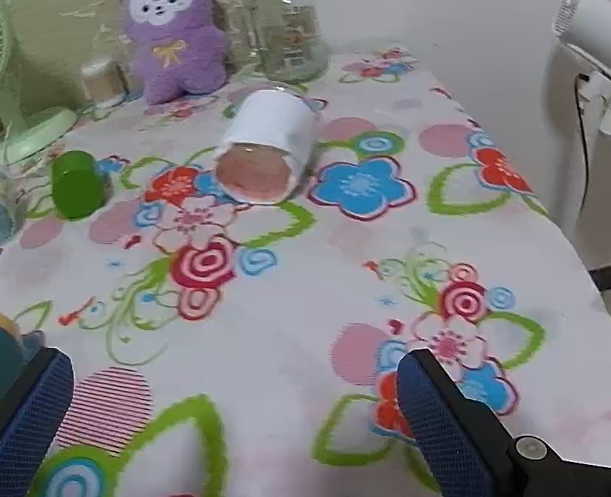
In terms of distance to the camera, between pixel column 433, row 196 and pixel column 260, row 310 the larger belongs to pixel column 433, row 196.
Comparing pixel column 420, row 45 and pixel column 202, row 262, the more distant object is pixel column 420, row 45.
Measured from the camera, pixel column 241, row 226 is 32 cm away.
Of pixel column 523, row 413 and pixel column 252, row 55, the more distant from the viewpoint is pixel column 252, row 55.
